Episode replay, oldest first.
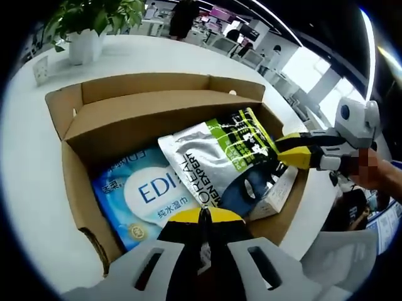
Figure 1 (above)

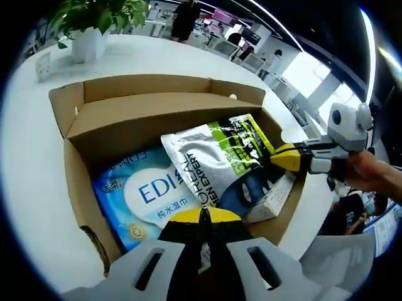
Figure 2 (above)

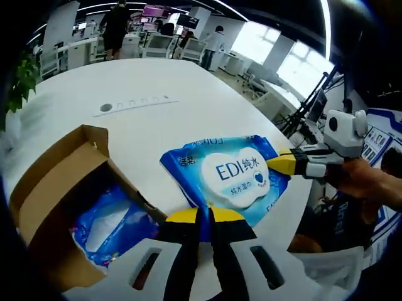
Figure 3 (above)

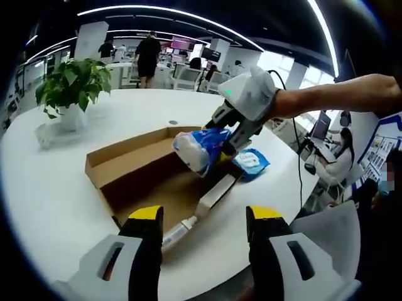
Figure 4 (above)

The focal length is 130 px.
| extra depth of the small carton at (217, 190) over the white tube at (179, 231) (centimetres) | 6.4 |
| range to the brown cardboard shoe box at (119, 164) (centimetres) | 26.4 |
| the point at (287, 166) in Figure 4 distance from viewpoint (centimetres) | 56.8 |
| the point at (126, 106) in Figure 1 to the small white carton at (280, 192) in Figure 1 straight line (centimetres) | 20.7 |
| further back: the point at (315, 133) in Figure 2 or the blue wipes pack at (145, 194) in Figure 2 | point at (315, 133) in Figure 2 |
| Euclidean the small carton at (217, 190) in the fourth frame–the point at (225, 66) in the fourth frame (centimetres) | 736.8 |
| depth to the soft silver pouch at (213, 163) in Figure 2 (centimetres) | 14.2 |
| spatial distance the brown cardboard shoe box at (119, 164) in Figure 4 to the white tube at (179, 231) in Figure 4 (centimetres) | 20.0 |
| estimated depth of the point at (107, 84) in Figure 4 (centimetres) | 39.8 |
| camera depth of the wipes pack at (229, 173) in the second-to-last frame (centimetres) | 14.0 |
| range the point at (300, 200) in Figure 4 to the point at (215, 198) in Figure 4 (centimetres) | 39.9 |
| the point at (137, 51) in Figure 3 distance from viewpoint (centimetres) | 183.7 |
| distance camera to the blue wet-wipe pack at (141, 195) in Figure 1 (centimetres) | 11.0 |
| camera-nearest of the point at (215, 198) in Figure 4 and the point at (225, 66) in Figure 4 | point at (215, 198) in Figure 4 |
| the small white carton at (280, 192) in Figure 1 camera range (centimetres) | 14.5 |
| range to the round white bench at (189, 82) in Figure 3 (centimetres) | 58.6 |
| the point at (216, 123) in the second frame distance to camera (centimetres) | 17.1 |
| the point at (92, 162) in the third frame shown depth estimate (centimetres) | 13.3 |
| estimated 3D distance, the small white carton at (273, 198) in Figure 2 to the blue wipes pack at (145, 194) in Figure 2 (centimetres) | 14.6 |
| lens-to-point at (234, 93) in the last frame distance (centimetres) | 17.1 |
